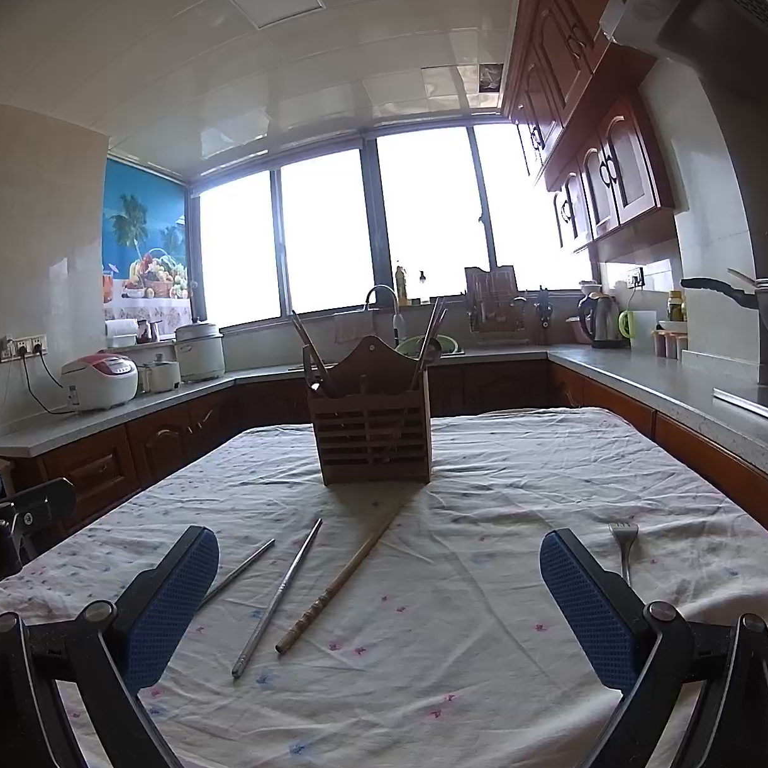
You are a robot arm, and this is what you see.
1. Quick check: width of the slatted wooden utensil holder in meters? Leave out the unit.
0.150
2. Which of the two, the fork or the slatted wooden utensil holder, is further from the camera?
slatted wooden utensil holder
